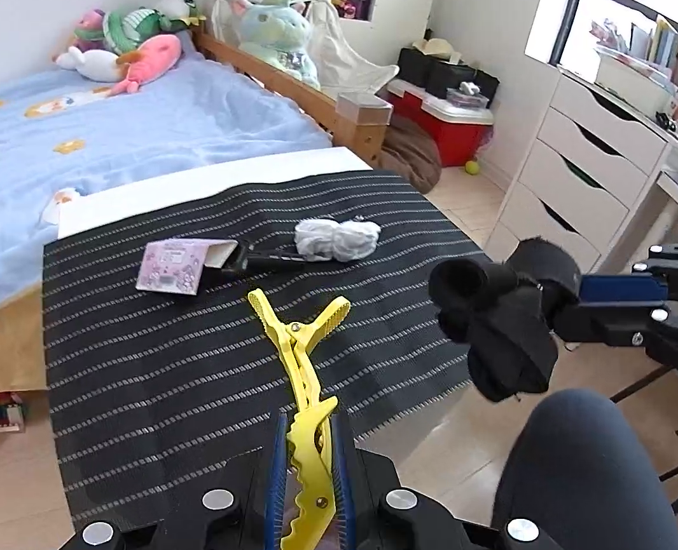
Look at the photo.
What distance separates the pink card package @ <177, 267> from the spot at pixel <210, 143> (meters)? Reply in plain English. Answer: A string stretched from the pink card package @ <177, 267> to the spot at pixel <210, 143> would measure 0.368 m.
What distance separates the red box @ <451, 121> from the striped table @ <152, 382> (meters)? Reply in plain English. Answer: A string stretched from the red box @ <451, 121> to the striped table @ <152, 382> would measure 1.571 m.
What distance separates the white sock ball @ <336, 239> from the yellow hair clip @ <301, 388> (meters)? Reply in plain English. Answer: A string stretched from the white sock ball @ <336, 239> to the yellow hair clip @ <301, 388> would measure 0.217 m.
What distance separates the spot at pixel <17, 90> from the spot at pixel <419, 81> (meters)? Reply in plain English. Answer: A string stretched from the spot at pixel <17, 90> to the spot at pixel <419, 81> would measure 1.600 m.
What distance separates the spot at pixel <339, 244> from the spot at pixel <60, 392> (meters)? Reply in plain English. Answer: A string stretched from the spot at pixel <339, 244> to the spot at pixel <60, 392> would measure 0.251 m.
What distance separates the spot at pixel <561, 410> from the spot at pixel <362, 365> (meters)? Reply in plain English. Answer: A string stretched from the spot at pixel <561, 410> to the spot at pixel <362, 365> would measure 0.202 m.
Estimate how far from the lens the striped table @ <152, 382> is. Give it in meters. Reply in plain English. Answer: The image puts the striped table @ <152, 382> at a depth of 0.239 m.
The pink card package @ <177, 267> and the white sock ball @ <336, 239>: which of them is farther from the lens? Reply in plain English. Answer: Of the pink card package @ <177, 267> and the white sock ball @ <336, 239>, the one sitting further away is the white sock ball.
